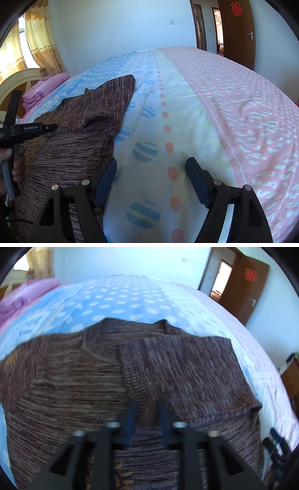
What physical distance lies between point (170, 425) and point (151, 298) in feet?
1.34

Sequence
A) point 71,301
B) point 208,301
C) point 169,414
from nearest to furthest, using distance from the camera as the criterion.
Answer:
point 169,414 → point 71,301 → point 208,301

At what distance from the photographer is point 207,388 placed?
0.456 ft

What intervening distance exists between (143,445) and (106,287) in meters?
0.59

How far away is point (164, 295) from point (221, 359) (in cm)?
38.1

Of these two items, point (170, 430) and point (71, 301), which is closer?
point (170, 430)

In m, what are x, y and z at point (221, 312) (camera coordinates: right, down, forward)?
(0.429, -0.353, 0.478)

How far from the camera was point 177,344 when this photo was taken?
17.1 cm

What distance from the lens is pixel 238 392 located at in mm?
146

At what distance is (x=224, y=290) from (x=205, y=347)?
2.92 meters

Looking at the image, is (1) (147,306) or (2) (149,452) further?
(1) (147,306)

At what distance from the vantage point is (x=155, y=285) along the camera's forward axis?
52.0 centimetres

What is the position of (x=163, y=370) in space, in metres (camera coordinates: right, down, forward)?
(0.022, -0.005, 0.142)

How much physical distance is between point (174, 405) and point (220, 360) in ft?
0.43

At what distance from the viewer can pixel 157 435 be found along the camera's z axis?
0.341 ft

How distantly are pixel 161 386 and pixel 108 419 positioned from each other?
2.74 inches

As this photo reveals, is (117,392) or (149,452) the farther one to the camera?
(117,392)

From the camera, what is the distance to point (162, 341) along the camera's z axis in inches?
6.68

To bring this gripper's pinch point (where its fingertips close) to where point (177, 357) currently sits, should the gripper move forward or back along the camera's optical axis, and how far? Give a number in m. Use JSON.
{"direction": "forward", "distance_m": 0.028}

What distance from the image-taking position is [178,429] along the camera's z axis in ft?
0.24

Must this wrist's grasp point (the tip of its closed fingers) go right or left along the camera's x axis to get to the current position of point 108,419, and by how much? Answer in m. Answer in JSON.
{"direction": "left", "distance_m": 0.038}

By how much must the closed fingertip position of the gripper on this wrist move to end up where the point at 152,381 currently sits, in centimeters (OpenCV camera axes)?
(0.8, -2.6, 0.1)

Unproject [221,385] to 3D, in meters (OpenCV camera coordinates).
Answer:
(0.117, 0.017, 0.148)

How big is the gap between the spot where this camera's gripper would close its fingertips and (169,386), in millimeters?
35

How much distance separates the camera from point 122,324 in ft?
0.64

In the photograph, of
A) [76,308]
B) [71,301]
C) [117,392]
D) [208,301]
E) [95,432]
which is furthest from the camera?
[208,301]

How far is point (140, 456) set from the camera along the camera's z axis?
0.09m
